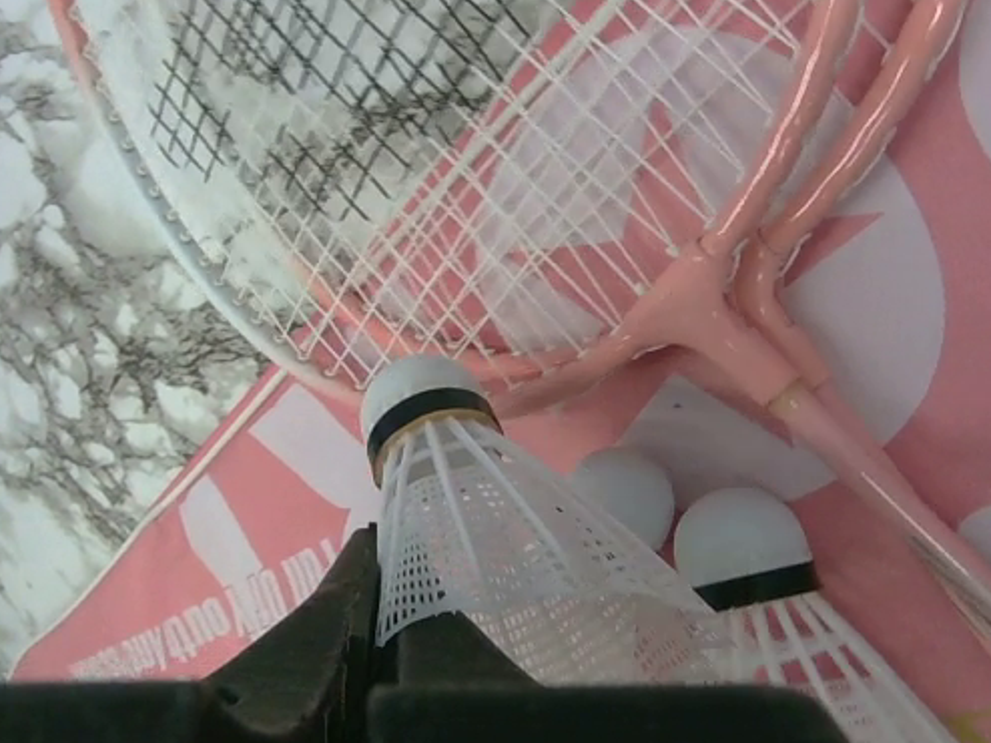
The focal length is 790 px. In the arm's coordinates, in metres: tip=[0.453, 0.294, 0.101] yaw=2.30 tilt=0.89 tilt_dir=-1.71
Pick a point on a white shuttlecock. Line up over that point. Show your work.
White shuttlecock: pixel (747, 539)
Where the gripper would land: (560, 471)
Offset right in the picture ≈ 0.052 m
Offset up in the picture ≈ 0.000 m
Picture right, in the arm's axes = (cos(yaw), sin(yaw)) = (cos(2.30), sin(2.30)) = (-0.666, 0.746)
Picture up, in the arm's axes = (-sin(yaw), cos(yaw)) = (-0.746, -0.666)
Move = offset right × picture right + offset up × picture up = 0.052 × (-0.666, 0.746) + 0.000 × (-0.746, -0.666) = (-0.035, 0.039) m
Target = tip + move = (0.453, 0.294) + (-0.035, 0.039) = (0.418, 0.333) m
Length of the move = √((-0.035)² + 0.039²) = 0.052 m
Lined up to begin with (within 0.02 m)? 0.052 ≥ 0.02, so no
